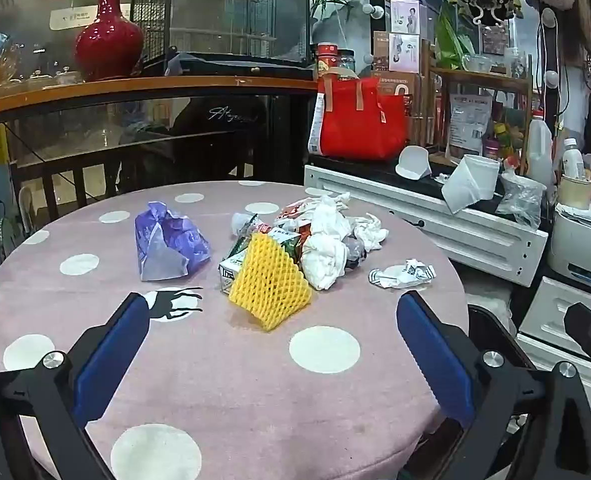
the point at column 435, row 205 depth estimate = 0.728 meters
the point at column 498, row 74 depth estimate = 0.620 meters
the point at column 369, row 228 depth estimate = 0.511 meters
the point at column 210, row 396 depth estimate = 0.230 meters
